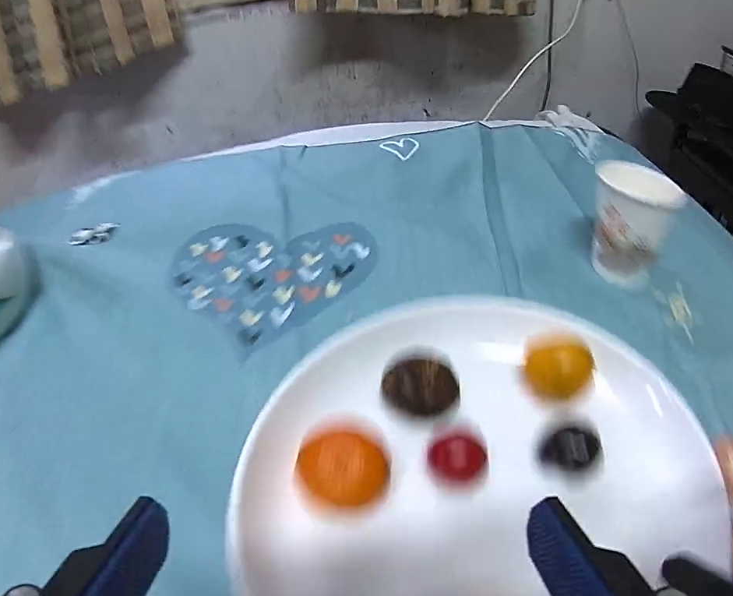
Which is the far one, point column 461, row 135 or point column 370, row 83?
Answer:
Probably point column 370, row 83.
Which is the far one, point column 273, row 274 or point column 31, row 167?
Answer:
Probably point column 31, row 167.
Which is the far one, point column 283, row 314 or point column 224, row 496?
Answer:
Probably point column 283, row 314.
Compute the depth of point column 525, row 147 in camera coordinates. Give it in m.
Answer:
Depth: 0.494 meters.
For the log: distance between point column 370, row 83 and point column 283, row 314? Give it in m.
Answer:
Close to 0.785 meters.
